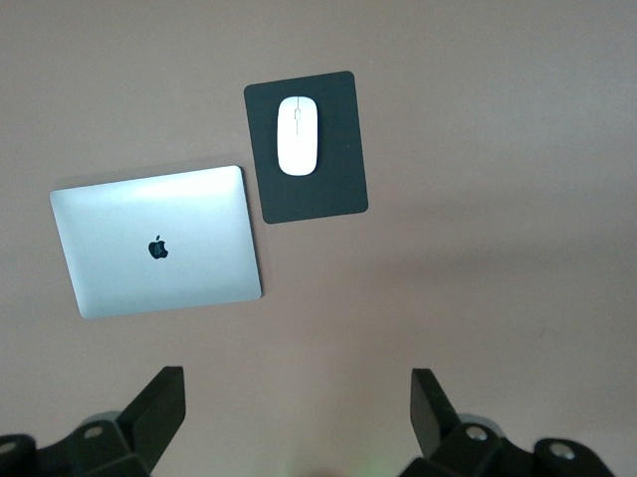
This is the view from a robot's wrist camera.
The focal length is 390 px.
farthest of pixel (265, 424) and pixel (601, 152): Pixel (265, 424)
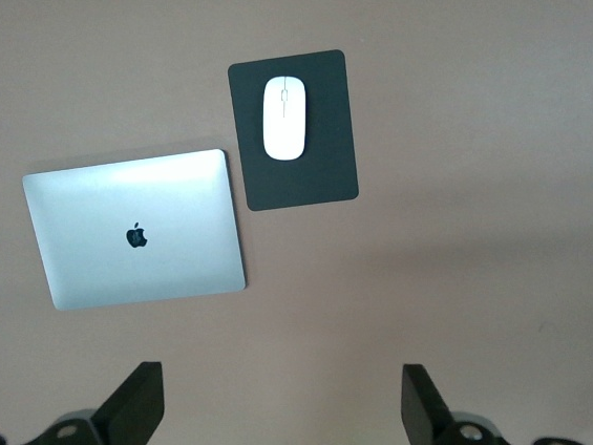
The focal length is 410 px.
farthest of pixel (122, 435) and pixel (390, 7): Pixel (390, 7)
